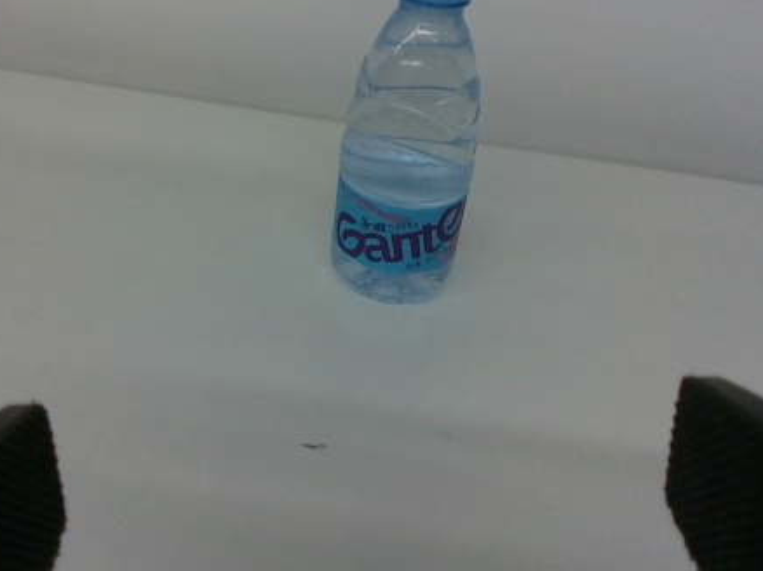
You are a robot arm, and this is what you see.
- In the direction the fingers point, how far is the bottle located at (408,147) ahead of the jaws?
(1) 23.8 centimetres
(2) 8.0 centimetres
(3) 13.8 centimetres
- 1
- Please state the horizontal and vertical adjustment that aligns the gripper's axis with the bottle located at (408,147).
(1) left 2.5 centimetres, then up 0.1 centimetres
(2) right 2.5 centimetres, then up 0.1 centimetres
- 2
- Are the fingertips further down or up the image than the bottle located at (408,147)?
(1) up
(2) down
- 2
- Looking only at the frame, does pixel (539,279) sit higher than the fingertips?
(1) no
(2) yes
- 2
